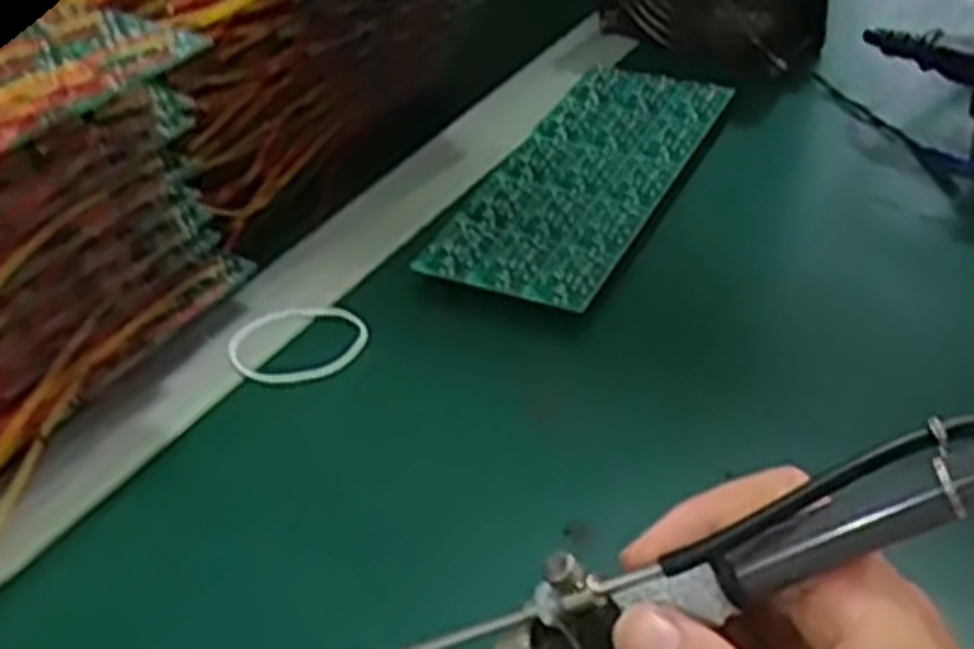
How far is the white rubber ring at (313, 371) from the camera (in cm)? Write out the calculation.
Edge pixels: (226, 347), (367, 343)
Actual size ≈ 5.5 cm
Apparent size = √((367 - 226)² + (347 - 343)²) = 141 px
Focal length ≈ 1160 px
Depth = focal length · actual size / apparent size = 1160 · 5.5 / 141 = 45.2 cm
